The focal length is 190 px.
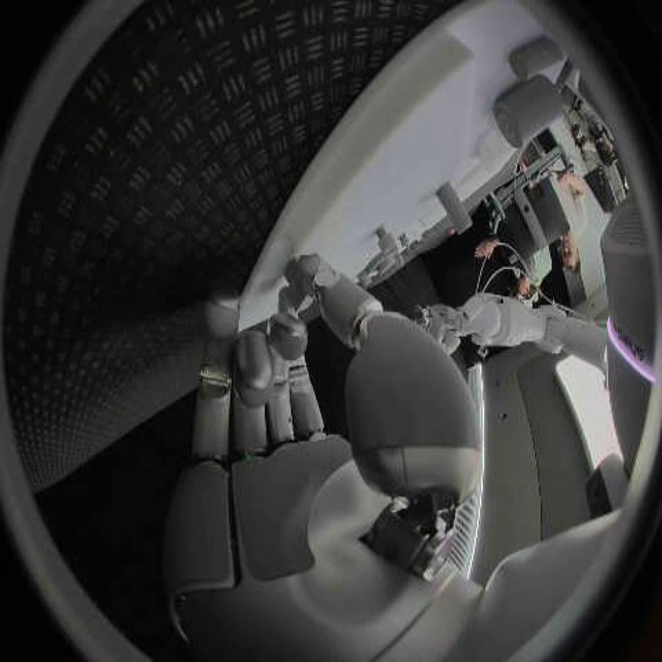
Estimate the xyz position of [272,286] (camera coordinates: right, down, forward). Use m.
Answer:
(-0.039, -0.026, 0.133)

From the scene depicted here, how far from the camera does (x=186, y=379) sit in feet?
0.58

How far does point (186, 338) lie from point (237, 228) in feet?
0.28

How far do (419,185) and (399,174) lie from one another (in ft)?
0.12

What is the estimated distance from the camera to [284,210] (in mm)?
82

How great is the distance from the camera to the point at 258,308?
152 mm

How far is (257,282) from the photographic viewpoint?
11.3 cm

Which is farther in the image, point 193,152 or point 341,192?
point 341,192

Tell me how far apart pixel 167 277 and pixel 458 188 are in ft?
0.99

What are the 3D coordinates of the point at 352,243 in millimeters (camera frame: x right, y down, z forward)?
(19, -48, 123)

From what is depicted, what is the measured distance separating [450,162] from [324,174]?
0.10 metres

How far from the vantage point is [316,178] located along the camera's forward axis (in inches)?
2.67

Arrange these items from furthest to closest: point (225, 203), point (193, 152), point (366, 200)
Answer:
point (366, 200), point (225, 203), point (193, 152)

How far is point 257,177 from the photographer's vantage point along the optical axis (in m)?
0.06

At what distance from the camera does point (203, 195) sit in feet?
0.17

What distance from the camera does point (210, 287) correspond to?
0.10 metres

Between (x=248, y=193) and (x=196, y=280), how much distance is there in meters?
0.05

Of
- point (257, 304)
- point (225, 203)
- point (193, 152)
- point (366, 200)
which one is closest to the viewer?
point (193, 152)

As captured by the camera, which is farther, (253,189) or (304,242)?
(304,242)

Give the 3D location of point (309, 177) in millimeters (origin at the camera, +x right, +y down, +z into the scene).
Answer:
(-7, -52, 69)

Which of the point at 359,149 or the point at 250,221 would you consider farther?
the point at 250,221

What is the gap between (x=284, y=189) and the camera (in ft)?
0.24

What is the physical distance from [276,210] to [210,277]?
1.82 inches
